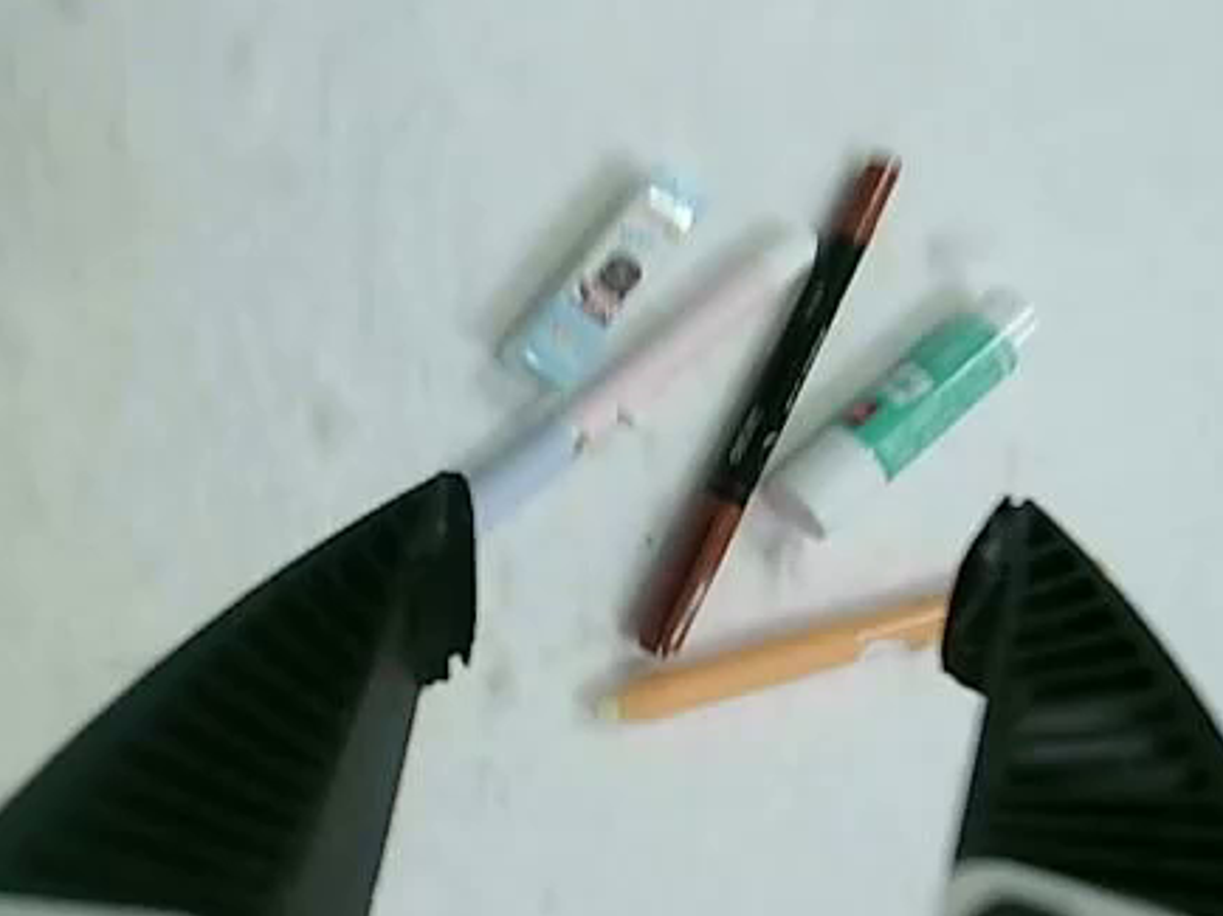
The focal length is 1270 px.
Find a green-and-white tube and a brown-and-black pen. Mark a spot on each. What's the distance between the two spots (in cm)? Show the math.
Green-and-white tube: at (880, 435), depth: about 31.8 cm
Brown-and-black pen: at (680, 590), depth: about 30.9 cm
Difference across the image: about 6.3 cm
Depth difference = 31.8 - 30.9 = 0.9 cm
Total distance = sqrt(difference across the image^2 + depth difference^2) = sqrt(6.3^2 + 0.9^2) = 6.4 cm
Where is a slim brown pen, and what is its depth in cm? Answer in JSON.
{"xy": [911, 621], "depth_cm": 31.9}
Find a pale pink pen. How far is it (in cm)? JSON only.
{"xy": [759, 280], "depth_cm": 31.6}
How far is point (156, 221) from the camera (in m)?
0.285
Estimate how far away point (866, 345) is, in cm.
32.4
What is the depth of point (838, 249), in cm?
32.2
